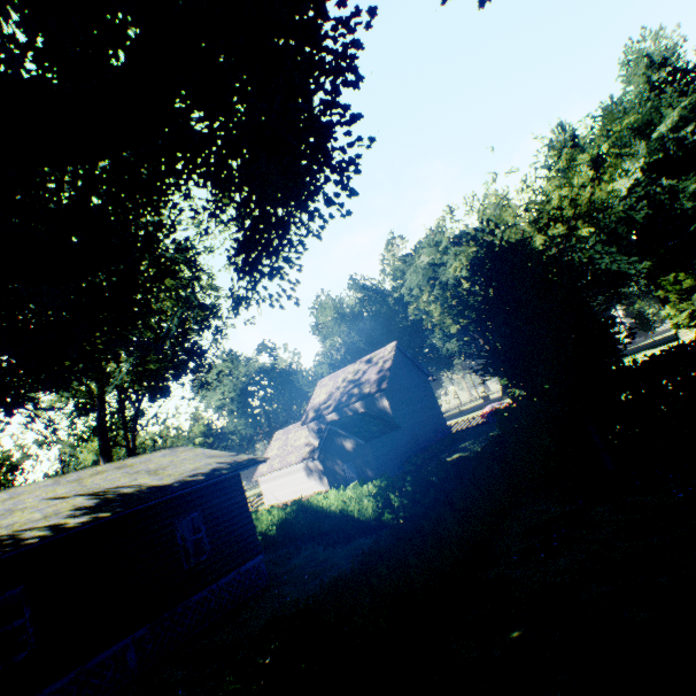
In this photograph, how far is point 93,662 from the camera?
31.8ft

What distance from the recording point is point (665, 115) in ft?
156

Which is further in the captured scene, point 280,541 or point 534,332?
point 280,541

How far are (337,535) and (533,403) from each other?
10873 mm

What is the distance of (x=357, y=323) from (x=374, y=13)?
64872 millimetres

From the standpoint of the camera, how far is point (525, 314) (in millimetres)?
12365

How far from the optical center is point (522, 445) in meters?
13.3

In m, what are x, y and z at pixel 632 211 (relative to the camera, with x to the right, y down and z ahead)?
(36.03, -17.23, 47.12)

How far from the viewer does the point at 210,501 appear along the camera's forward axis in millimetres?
13942

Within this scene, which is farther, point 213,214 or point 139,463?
point 139,463

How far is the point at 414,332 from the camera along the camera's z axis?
77344mm

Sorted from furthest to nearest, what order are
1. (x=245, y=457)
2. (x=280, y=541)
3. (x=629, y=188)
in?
(x=629, y=188), (x=280, y=541), (x=245, y=457)

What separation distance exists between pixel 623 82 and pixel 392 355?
4754cm

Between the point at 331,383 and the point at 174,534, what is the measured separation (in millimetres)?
28959

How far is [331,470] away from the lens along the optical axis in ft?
99.3

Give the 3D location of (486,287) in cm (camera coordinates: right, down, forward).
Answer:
(453, -197, 1210)

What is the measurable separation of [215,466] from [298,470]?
26286mm

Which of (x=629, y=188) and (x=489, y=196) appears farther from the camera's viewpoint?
(x=629, y=188)

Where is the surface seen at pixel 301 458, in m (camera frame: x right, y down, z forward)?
(-4.94, 11.78, 38.93)

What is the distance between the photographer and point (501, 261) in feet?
39.7

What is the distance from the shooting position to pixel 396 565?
22.9 ft

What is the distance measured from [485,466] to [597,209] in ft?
116

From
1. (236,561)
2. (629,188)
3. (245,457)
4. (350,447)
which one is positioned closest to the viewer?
(236,561)
